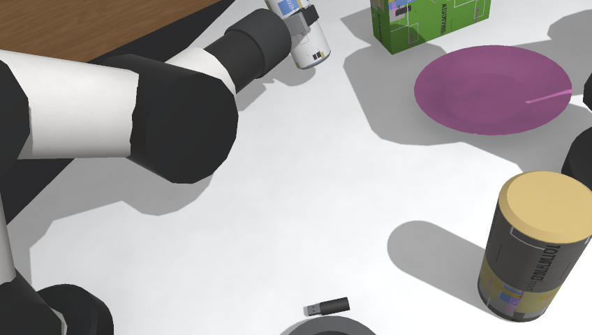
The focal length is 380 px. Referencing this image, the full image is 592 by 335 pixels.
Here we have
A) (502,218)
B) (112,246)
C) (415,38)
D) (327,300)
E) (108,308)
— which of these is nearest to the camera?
(502,218)

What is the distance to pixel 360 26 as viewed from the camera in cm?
66.1

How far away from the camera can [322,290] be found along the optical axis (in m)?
0.365

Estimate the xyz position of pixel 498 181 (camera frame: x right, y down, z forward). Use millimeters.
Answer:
(211, 14, 396)

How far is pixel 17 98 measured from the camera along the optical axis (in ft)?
0.795

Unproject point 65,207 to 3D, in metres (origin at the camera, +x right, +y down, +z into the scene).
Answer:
(-0.325, 0.057, 0.536)

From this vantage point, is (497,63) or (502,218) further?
(497,63)

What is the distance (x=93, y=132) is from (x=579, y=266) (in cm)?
41.6

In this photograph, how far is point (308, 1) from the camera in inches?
19.55

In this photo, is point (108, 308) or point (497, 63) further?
point (497, 63)

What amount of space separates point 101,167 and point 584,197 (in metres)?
0.583

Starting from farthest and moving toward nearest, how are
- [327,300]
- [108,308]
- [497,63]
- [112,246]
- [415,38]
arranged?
[415,38] > [497,63] > [112,246] > [108,308] > [327,300]

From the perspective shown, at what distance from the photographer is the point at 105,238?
478 millimetres

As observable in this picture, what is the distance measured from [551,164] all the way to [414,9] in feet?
0.928

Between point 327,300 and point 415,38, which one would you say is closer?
point 327,300

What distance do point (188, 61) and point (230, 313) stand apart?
25.0cm

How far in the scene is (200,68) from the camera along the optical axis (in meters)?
0.370

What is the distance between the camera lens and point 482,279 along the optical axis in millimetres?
304

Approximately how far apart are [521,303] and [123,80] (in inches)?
14.02

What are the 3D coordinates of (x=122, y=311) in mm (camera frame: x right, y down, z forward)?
(-184, 153, 403)

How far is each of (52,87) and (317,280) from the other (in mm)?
277

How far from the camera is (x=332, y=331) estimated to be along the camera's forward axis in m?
0.315

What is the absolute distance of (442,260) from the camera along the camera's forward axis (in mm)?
355
